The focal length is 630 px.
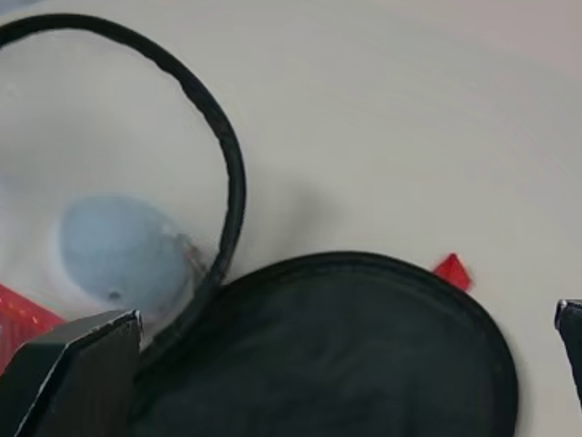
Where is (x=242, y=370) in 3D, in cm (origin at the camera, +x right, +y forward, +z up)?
(-2.3, 29.7, -7.3)

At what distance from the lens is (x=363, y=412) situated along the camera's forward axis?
0.277m

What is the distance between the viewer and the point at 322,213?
0.392 metres

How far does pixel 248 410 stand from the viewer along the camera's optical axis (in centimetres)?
28.2

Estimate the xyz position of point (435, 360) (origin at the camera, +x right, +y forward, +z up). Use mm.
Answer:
(68, 294, -67)

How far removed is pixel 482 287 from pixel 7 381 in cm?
30.5

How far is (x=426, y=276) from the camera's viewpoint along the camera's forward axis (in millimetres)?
332

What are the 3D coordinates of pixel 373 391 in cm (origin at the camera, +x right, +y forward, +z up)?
(3.7, 28.5, -7.9)

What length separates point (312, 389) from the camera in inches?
11.35

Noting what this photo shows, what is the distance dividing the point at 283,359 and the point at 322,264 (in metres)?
0.064

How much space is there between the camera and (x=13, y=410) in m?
0.064

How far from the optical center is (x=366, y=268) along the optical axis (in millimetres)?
343

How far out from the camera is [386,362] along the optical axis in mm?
296

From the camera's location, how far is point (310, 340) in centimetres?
30.9
